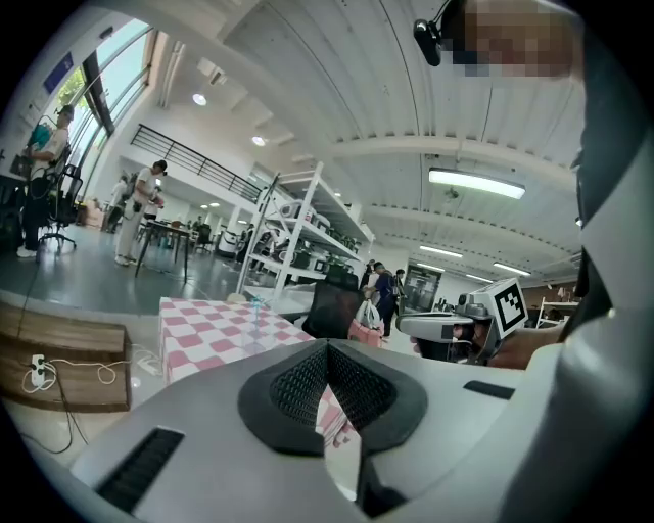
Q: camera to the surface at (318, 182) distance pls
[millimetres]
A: It's about 1282 mm away.
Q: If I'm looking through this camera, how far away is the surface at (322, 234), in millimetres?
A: Its depth is about 1529 mm.
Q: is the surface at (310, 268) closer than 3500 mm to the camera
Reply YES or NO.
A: YES.
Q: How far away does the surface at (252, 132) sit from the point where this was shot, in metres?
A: Depth: 5.090 m.
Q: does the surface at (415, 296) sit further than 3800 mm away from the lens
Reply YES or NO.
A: YES.
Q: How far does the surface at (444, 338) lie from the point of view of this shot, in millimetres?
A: Depth: 162 mm.
